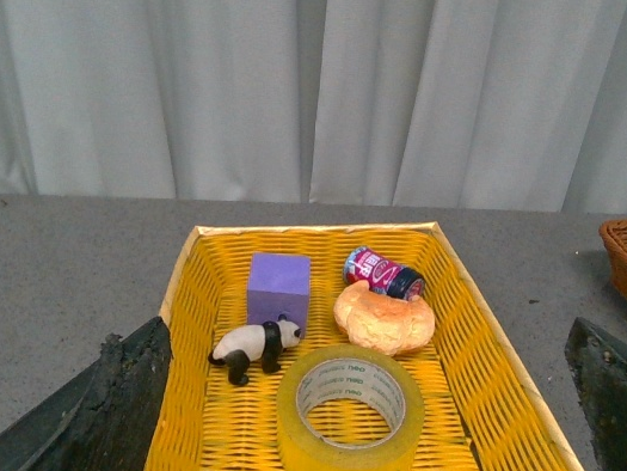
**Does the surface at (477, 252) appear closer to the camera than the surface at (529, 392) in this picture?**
No

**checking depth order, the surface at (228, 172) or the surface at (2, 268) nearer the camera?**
surface at (2, 268)

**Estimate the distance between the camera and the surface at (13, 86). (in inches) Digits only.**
25.2

